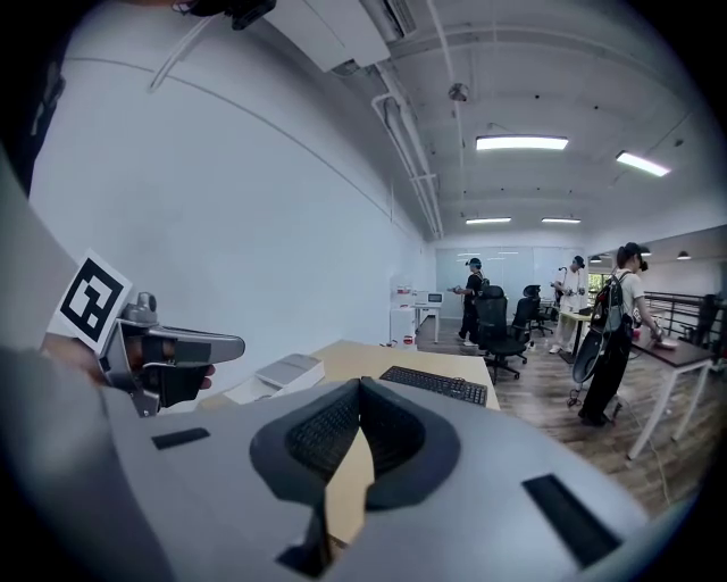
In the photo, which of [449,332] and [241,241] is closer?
[241,241]

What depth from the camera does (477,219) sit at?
3.75 m

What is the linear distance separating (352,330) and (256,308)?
2.946 ft

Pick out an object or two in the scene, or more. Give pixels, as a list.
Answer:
- keyboard [434,388]

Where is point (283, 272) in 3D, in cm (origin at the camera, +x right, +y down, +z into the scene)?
(-43.4, -11.5, 87.0)

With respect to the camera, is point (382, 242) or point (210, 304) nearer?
point (210, 304)

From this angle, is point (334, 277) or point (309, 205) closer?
point (309, 205)

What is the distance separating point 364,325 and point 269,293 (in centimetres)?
103.5

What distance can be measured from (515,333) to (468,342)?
3.885ft

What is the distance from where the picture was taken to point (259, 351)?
29.06 inches

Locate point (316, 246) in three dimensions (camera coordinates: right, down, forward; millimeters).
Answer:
(-314, -312, 1084)

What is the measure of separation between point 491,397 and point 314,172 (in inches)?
61.76

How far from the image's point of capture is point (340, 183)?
50.39 inches

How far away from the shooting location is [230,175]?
21.99 inches

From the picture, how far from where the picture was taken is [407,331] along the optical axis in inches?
86.87

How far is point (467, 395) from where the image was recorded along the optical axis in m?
0.52

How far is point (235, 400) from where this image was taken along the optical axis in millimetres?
478

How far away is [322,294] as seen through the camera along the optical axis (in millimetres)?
1146
